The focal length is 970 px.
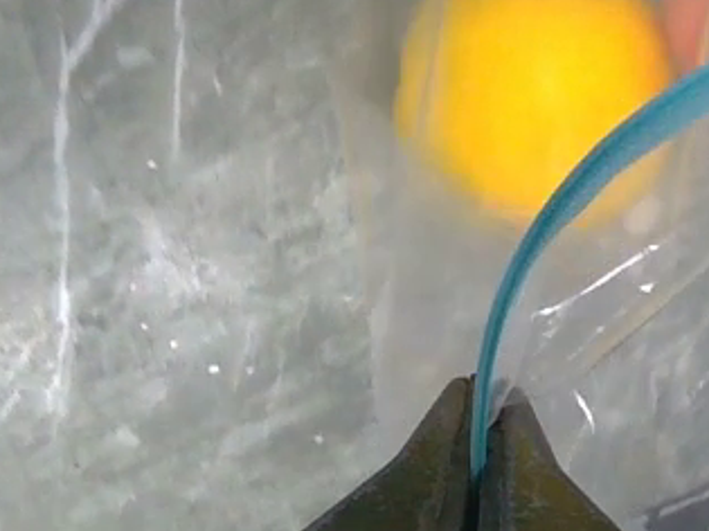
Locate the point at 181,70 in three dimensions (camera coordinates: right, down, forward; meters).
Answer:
(-0.047, -0.054, 0.287)

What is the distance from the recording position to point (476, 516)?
9.4cm

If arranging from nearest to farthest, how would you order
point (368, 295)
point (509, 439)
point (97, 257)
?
point (509, 439) → point (97, 257) → point (368, 295)

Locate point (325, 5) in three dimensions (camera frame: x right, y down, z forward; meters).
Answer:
(-0.007, -0.075, 0.289)

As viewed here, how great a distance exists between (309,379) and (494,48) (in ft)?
0.40

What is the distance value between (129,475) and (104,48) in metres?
0.13

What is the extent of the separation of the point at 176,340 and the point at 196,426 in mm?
31

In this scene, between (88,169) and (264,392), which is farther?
(264,392)

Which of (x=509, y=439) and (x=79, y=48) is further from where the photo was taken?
(x=79, y=48)

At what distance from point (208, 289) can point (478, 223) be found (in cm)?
8.8

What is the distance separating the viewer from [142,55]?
28.3 centimetres

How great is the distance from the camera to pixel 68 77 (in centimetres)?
28.2

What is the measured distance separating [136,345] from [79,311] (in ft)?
0.06

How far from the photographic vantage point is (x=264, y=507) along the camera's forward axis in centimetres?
34.1

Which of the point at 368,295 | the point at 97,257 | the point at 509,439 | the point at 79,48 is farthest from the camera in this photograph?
the point at 368,295

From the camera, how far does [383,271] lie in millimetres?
321

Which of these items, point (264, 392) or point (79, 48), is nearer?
point (79, 48)

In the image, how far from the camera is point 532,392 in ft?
1.15

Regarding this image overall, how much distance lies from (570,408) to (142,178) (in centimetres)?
17.1

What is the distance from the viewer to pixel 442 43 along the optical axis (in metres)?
0.30

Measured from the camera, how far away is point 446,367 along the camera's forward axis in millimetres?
338

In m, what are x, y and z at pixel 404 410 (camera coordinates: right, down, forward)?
(0.018, 0.051, 0.340)

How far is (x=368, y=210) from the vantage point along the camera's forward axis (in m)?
0.31
